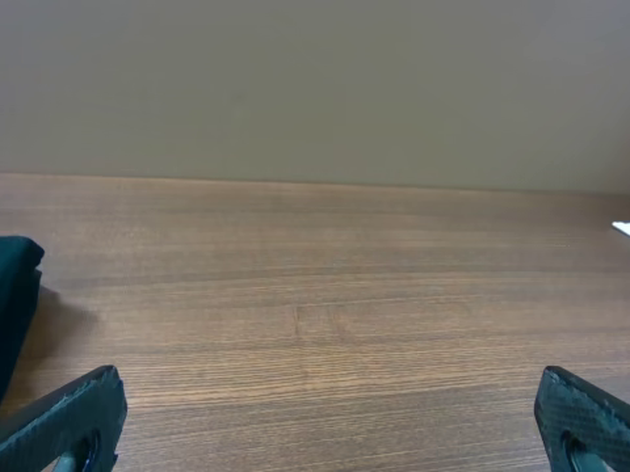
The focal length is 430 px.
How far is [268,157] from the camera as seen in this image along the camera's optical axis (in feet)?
1.974

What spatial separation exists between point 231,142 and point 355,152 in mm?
174

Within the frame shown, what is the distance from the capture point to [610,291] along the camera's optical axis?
0.457 m

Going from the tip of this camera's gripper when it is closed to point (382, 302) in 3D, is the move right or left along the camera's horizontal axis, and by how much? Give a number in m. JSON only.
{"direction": "right", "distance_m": 0.061}

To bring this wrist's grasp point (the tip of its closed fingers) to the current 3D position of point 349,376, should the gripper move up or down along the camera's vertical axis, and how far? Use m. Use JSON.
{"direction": "down", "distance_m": 0.072}

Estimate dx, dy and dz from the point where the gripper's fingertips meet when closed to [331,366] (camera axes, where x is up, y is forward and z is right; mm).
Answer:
(-67, 233, 10)

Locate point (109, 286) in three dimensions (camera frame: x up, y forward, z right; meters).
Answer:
(-0.045, 0.385, -0.182)

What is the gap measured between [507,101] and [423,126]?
0.427 ft

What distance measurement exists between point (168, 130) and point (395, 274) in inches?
13.68

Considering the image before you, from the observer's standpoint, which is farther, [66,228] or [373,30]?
[373,30]

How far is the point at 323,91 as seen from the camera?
56.3 cm

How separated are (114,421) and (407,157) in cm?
59.2

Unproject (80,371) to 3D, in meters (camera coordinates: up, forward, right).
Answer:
(-0.095, 0.301, -0.163)

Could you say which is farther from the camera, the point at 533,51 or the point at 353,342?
the point at 533,51

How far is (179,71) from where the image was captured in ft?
1.725

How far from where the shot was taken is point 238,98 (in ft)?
1.814

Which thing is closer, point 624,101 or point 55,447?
point 55,447

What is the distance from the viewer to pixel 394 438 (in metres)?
0.278

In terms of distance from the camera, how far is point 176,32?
19.76 inches

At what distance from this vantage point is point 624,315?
422 mm

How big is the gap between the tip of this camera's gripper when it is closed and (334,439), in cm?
20.3

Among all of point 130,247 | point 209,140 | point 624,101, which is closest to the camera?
point 130,247

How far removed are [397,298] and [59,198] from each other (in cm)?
40.8

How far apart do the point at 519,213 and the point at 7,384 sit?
2.037 feet

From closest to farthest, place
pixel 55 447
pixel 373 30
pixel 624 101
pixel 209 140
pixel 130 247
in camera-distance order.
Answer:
pixel 55 447 < pixel 130 247 < pixel 373 30 < pixel 209 140 < pixel 624 101

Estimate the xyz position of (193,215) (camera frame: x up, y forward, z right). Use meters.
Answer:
(0.024, 0.512, -0.143)

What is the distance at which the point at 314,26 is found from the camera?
0.519 m
